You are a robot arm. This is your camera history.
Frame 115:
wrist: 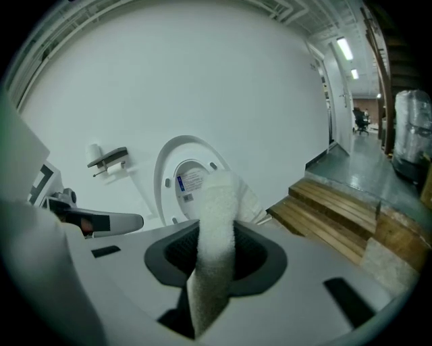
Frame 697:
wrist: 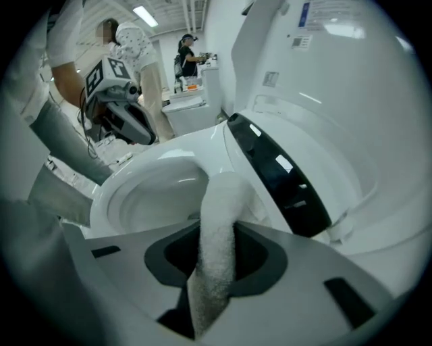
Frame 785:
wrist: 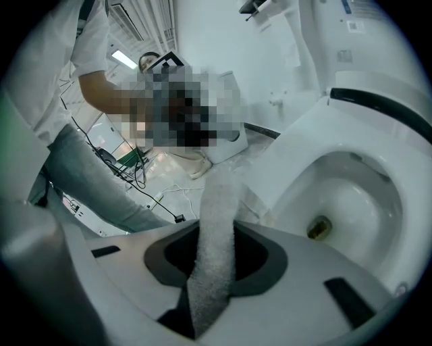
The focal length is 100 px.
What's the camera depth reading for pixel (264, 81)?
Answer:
Approximately 63.2 centimetres
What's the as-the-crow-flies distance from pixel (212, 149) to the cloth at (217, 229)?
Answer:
Approximately 89.6 centimetres
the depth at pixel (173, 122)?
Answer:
Approximately 15.4 centimetres
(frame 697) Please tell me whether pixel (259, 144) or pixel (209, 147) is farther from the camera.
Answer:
Pixel (209, 147)
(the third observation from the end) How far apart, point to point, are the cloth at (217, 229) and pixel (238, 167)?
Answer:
Approximately 72.5 centimetres
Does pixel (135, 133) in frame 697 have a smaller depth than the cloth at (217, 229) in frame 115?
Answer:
No
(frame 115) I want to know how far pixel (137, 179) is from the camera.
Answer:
Approximately 58.0 centimetres
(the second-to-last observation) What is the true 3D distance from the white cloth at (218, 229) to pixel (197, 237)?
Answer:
Approximately 1.9 centimetres
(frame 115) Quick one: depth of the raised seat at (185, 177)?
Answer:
Approximately 50.9 centimetres
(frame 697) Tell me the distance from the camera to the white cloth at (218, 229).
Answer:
Approximately 7.8 centimetres
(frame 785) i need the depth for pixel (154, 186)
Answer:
Approximately 124.2 centimetres
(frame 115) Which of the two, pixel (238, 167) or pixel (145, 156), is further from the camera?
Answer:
Pixel (238, 167)
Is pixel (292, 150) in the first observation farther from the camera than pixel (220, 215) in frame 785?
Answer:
Yes
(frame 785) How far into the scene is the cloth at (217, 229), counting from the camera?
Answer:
Approximately 7.7 centimetres
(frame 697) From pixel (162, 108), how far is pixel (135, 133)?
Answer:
Approximately 97.3 centimetres
